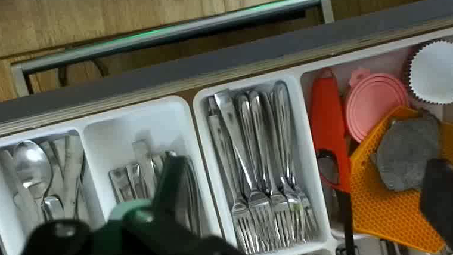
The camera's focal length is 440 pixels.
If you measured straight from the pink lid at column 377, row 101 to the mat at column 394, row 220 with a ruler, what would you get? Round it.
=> 0.15 m.
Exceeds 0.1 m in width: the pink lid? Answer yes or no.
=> No.
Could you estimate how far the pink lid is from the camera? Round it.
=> 0.54 m.
